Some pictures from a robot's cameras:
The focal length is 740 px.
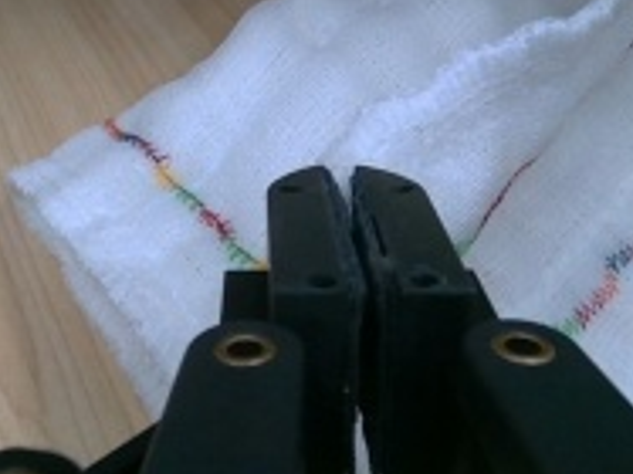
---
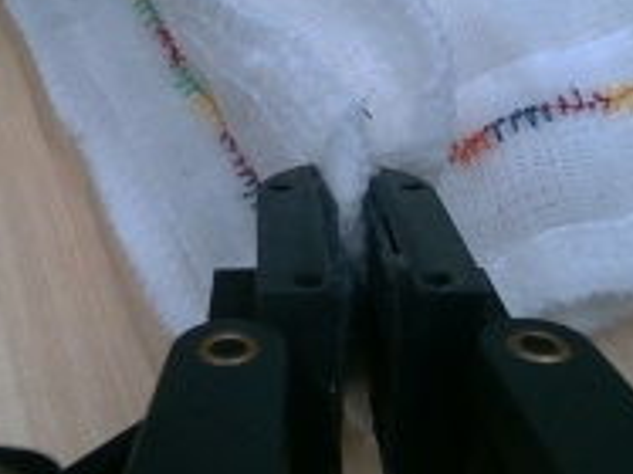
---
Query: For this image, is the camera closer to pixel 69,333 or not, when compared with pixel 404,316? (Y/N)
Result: N
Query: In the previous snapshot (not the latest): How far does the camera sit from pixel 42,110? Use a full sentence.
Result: In camera coordinates, pixel 42,110 has a depth of 190 mm.
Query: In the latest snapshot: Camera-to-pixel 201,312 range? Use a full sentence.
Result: The depth of pixel 201,312 is 127 mm.
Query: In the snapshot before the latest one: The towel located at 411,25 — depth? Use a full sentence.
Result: Looking through the camera, the towel located at 411,25 is about 199 mm away.
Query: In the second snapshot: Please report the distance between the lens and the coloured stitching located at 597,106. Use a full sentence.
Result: From the look of it, the coloured stitching located at 597,106 is 129 mm from the camera.
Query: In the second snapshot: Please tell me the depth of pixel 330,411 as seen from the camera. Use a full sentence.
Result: From where the picture was taken, pixel 330,411 is about 78 mm away.
